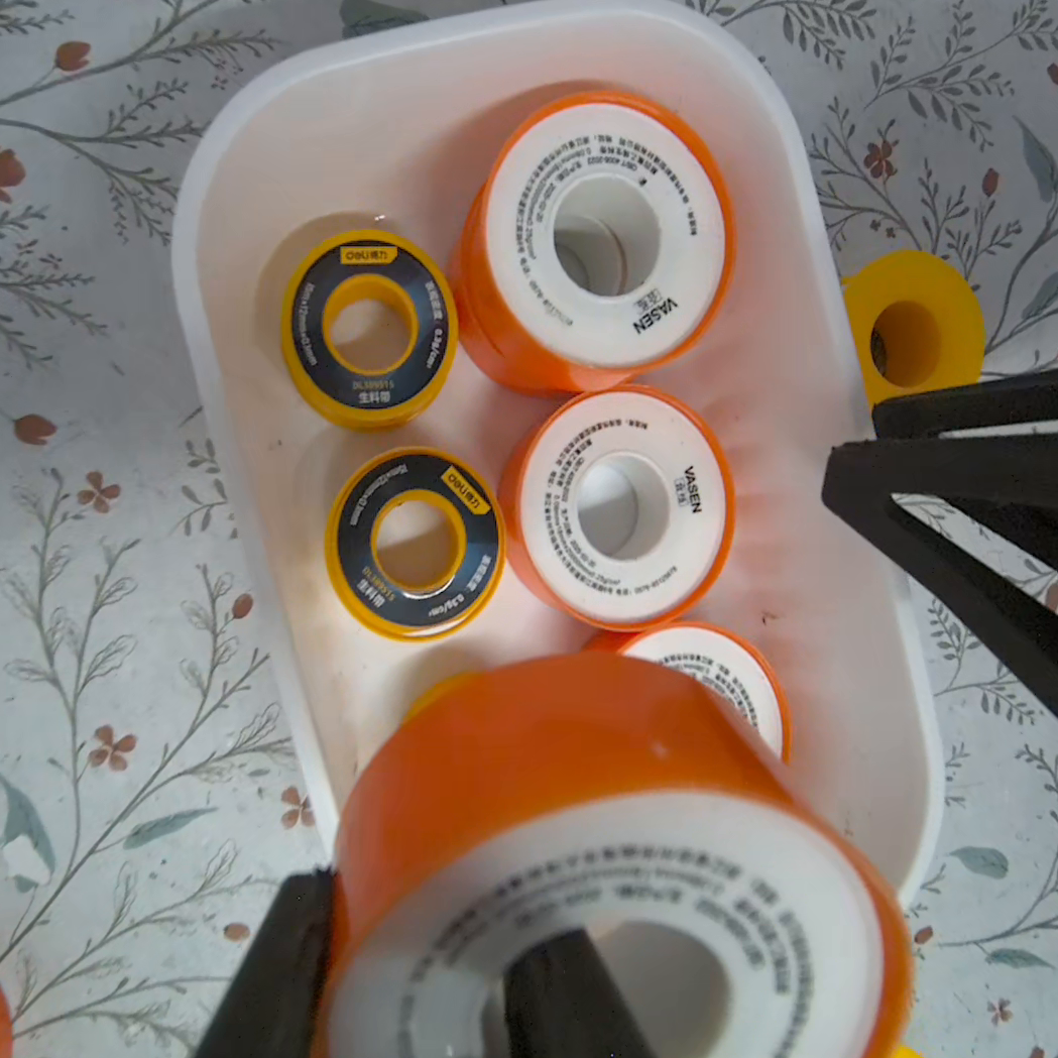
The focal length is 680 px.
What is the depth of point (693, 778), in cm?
7.1
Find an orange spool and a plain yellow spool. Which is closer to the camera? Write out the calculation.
Orange spool: pixel (581, 314), depth ≈ 18.3 cm
Plain yellow spool: pixel (911, 297), depth ≈ 23.3 cm
Compare the depths: 18.3 < 23.3
Closer: orange spool
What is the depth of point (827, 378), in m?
0.188
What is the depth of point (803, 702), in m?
0.216
